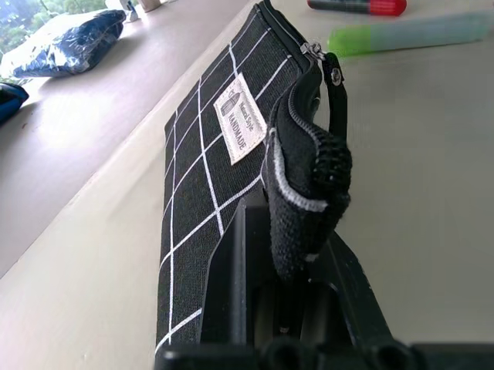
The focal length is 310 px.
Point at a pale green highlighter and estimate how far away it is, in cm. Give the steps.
Location: (409, 35)
Edge pixels: (409, 20), (412, 48)
Span in the image = √((412 − 409)² + (48 − 20)²) = 28 px
Actual span ≈ 2.0 cm
Depth = focal length × actual span / span in the image = 310 × 2.0 / 28 = 22.1 cm
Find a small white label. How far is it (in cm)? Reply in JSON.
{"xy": [241, 117], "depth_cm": 15.8}
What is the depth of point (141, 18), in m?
0.601
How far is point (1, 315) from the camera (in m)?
0.176
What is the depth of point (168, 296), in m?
0.141
